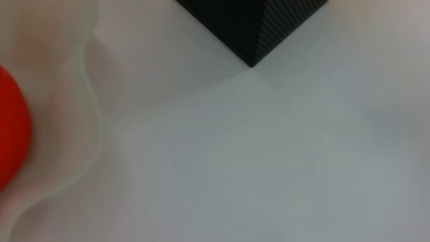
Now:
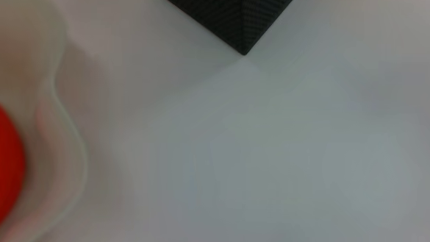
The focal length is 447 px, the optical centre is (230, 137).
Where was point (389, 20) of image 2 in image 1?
[384, 55]
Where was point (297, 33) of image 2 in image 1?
[301, 54]
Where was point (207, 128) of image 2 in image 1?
[211, 127]
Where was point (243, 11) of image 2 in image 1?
[262, 21]
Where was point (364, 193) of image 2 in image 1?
[351, 204]
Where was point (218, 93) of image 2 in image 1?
[224, 97]
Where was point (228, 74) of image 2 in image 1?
[235, 82]
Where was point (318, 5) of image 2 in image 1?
[322, 33]
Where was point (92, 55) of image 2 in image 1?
[109, 48]
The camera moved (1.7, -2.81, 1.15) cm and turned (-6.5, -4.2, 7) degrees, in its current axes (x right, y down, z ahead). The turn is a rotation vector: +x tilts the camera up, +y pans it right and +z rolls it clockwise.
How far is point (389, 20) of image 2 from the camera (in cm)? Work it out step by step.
Match in image 1: (384, 55)
Lens distortion: small
With the camera's turn undone = (384, 55) rotated by (6.5, 4.2, -7) degrees = (412, -23)
Shift in y = -23 - 20 = -43 px
Pixels from centre = -23 - 137 = -160 px
Depth = (focal length × move down - pixels from centre × move ahead) / shift = (447 × (-2.81) - (-160) × 1.15) / (-43) = (-1256.07 - (-184)) / (-43) = -1072.07 / (-43) = 24.9 cm
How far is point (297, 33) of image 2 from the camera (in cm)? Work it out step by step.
Match in image 1: (301, 54)
Lens distortion: small
With the camera's turn undone = (301, 54) rotated by (6.5, 4.2, -7) degrees = (323, -12)
Shift in y = -12 - 33 = -45 px
Pixels from centre = -12 - 137 = -149 px
Depth = (focal length × move down - pixels from centre × move ahead) / shift = (447 × (-2.81) - (-149) × 1.15) / (-45) = (-1256.07 - (-171.35)) / (-45) = -1084.72 / (-45) = 24.1 cm
